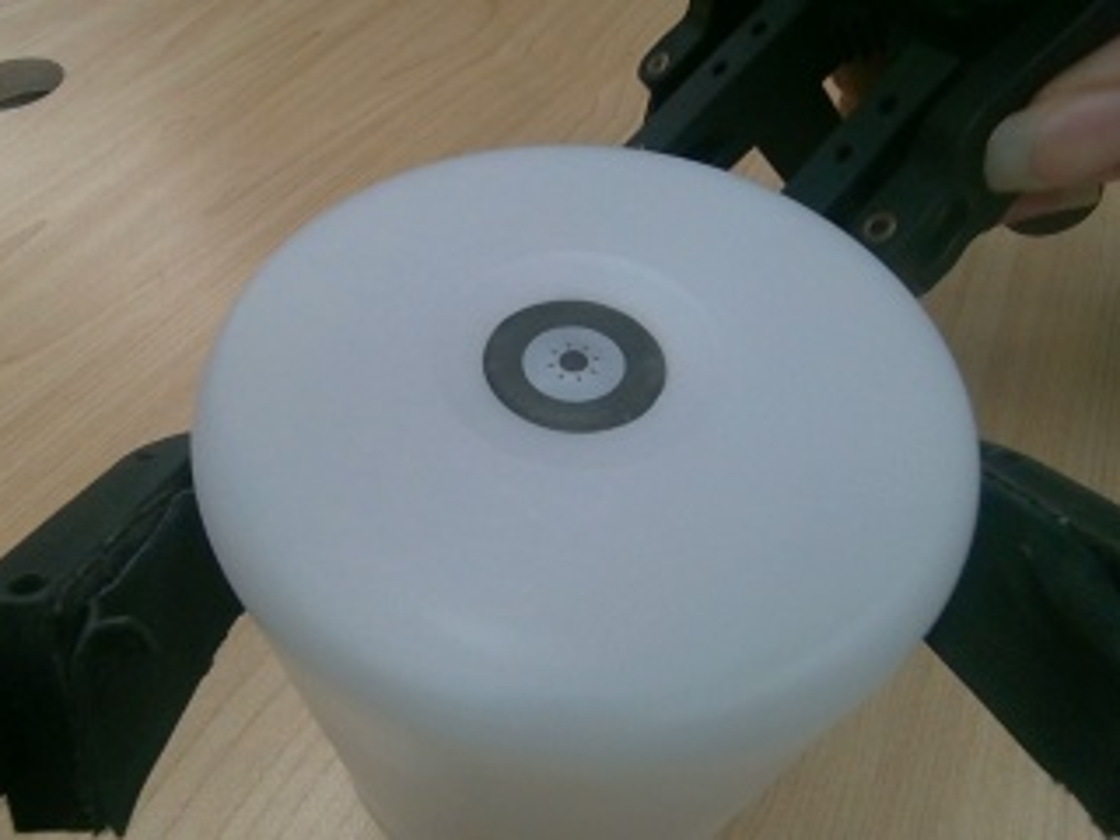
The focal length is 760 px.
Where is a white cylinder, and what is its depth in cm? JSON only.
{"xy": [586, 449], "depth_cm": 6.3}
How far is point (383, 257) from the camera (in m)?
0.079
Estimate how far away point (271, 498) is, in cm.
6.0
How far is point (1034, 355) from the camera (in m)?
0.242
